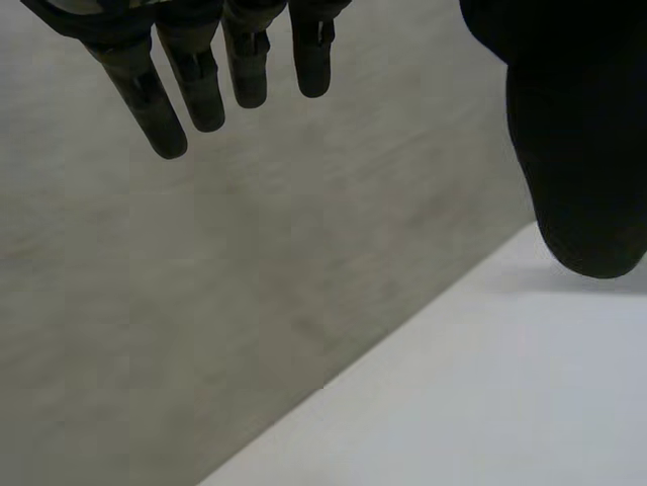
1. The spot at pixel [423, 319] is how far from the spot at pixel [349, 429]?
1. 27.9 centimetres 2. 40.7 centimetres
1. 27.9 centimetres
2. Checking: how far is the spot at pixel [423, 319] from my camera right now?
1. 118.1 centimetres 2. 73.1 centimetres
2. 73.1 centimetres
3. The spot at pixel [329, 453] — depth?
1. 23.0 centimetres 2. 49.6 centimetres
2. 49.6 centimetres
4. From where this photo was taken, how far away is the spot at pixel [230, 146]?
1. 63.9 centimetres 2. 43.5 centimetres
1. 63.9 centimetres
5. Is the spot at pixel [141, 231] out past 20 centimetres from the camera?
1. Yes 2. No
1. Yes
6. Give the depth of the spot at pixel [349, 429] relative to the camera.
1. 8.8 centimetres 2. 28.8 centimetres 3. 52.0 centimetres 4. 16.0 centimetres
3. 52.0 centimetres
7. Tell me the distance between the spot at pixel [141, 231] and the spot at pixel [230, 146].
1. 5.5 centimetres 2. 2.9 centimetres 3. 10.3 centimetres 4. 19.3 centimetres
4. 19.3 centimetres
